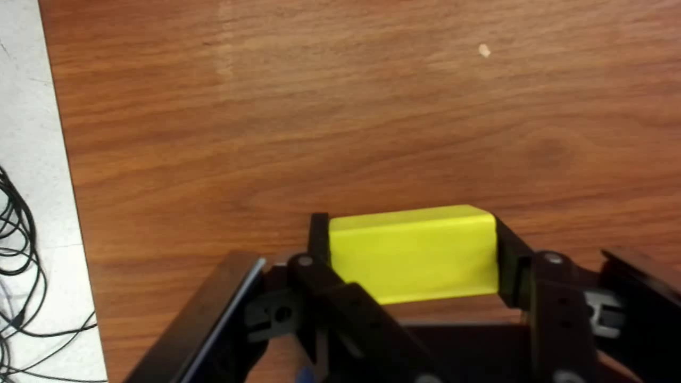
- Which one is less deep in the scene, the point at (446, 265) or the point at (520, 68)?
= point at (446, 265)
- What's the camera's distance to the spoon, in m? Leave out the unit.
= spoon not found
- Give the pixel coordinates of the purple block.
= no purple block visible
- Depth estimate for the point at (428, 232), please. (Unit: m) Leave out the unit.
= 0.15
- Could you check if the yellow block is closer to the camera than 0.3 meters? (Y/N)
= Y
